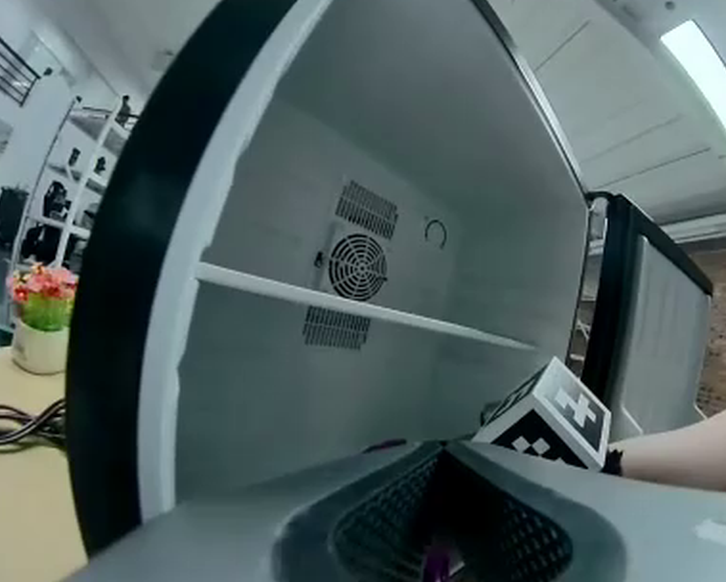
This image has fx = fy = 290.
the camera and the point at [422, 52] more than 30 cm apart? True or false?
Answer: false
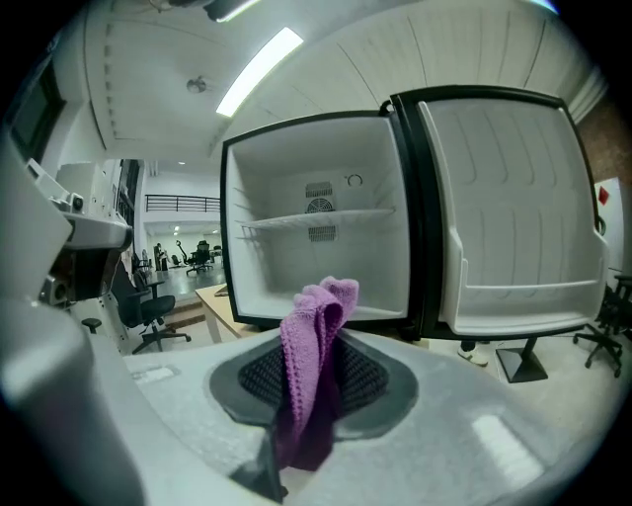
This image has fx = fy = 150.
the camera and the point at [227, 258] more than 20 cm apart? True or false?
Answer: true
